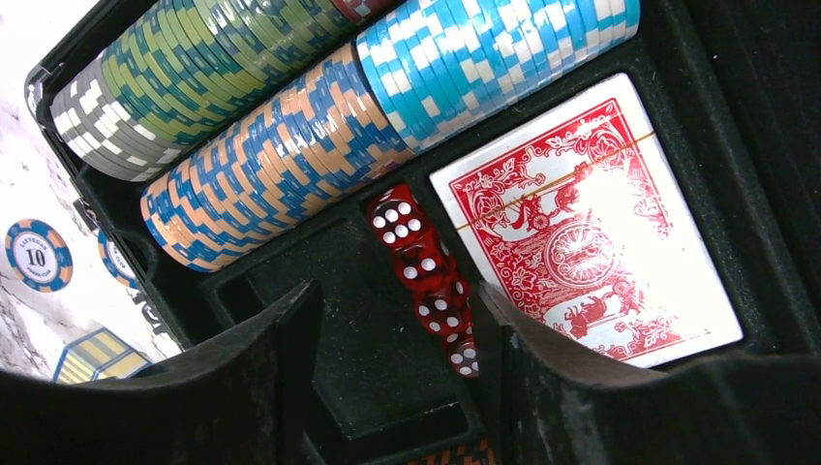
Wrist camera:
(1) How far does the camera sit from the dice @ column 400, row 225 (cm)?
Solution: 14.0
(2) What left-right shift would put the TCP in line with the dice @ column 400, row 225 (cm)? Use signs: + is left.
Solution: -0.1
